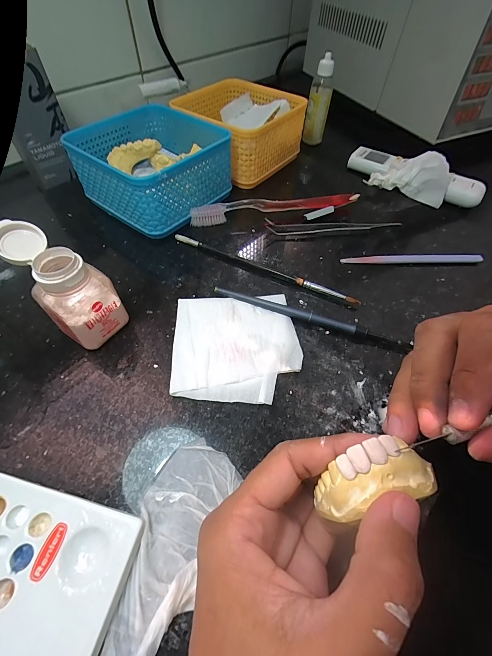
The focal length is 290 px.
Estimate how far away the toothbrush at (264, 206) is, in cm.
31.6
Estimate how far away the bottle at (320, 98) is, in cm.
43.6
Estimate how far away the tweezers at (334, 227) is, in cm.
30.7
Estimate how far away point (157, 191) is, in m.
0.283
